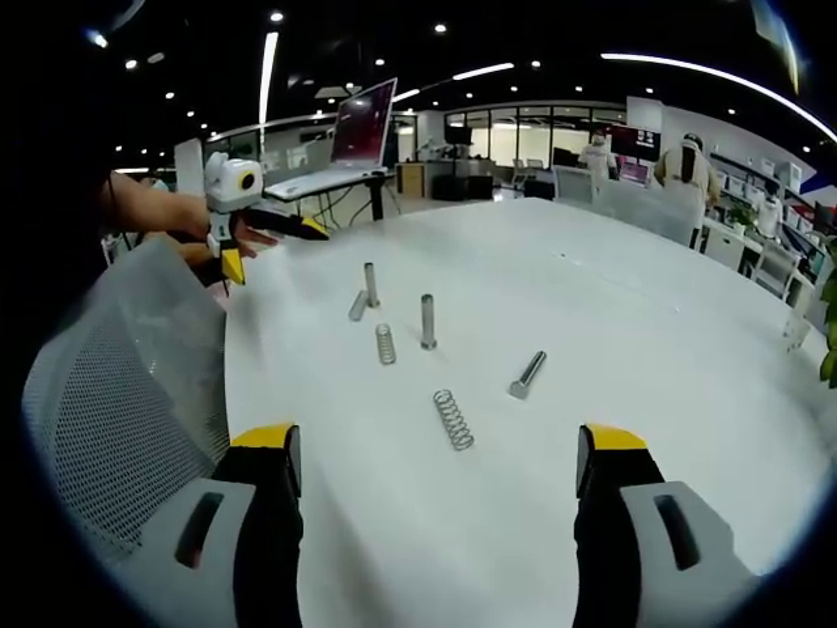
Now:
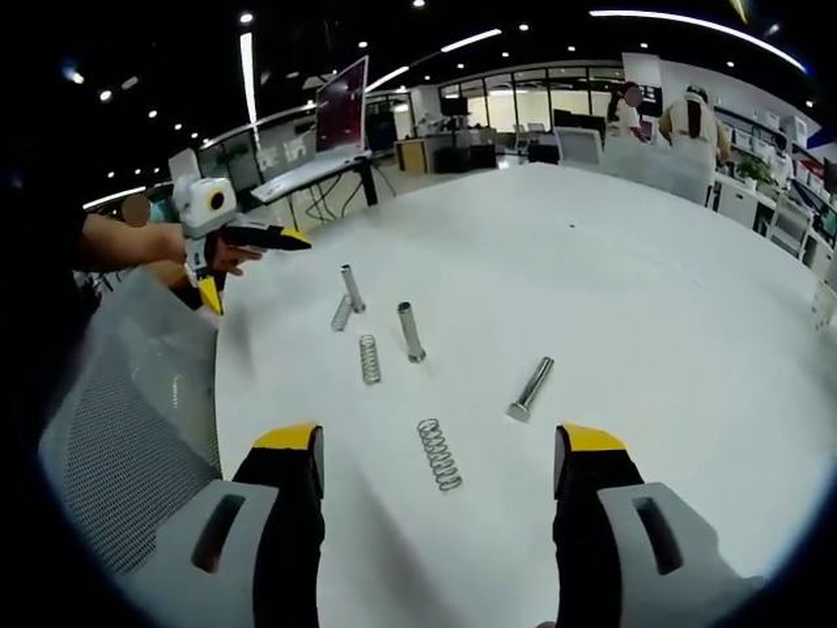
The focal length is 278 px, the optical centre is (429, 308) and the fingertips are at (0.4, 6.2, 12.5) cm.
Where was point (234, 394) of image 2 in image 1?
[242, 372]
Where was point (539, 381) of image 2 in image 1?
[534, 368]
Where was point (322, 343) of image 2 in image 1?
[338, 330]
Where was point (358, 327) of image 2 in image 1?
[374, 319]
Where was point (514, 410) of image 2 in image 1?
[515, 388]
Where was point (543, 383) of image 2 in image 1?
[538, 371]
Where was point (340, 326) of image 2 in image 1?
[357, 316]
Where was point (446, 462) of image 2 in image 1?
[460, 425]
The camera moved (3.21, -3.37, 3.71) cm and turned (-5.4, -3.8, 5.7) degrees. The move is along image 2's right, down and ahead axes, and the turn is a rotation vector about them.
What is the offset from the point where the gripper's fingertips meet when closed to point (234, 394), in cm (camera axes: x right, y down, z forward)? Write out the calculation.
Same point in image 1: (242, 372)
Lens distortion: too large to triangulate
Depth ≈ 23.6 cm
Right of the camera ≈ -21.1 cm
Down from the camera ≈ 9.4 cm
From the fingertips = (right, down, depth) − fingertips = (-21.1, 9.4, 23.6) − (0.4, 6.2, 12.5) = (-21.5, 3.2, 11.1) cm
Between the fingers? no
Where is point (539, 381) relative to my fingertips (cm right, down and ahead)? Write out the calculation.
Same point in image 1: (534, 368)
Lens distortion: small
Without the rotation = (534, 368) rotated by (5.4, 3.8, -5.7) degrees = (558, 331)
Disparity in y = 331 − 381 = -50 px
Pixels from centre = 331 − 308 = 23 px
Depth = (focal length × move down − pixels from centre × move ahead) ÷ disparity = (278 × (-3.37) − 23 × 3.71) ÷ (-50) = (-936.86 − 85.33) ÷ (-50) = -1022.19 ÷ (-50) = 20.4 cm
Right of the camera ≈ 8.7 cm
Down from the camera ≈ 5.8 cm
From the fingertips = (right, down, depth) − fingertips = (8.7, 5.8, 20.4) − (0.4, 6.2, 12.5) = (8.3, -0.4, 7.9) cm
Between the fingers? no
